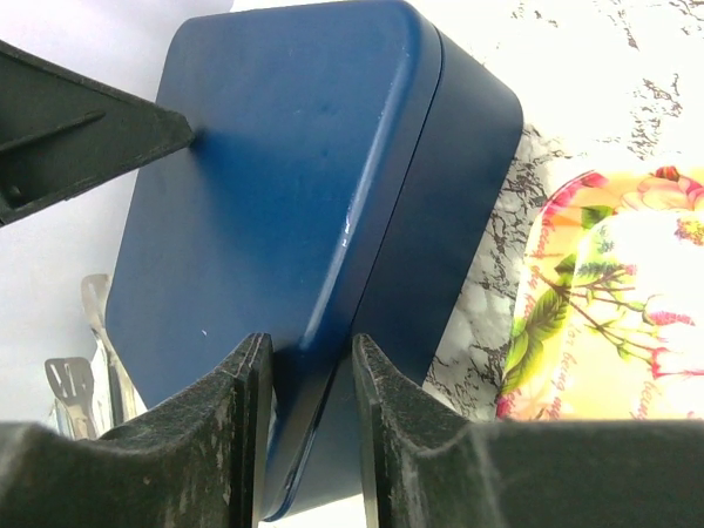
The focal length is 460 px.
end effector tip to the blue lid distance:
5 cm
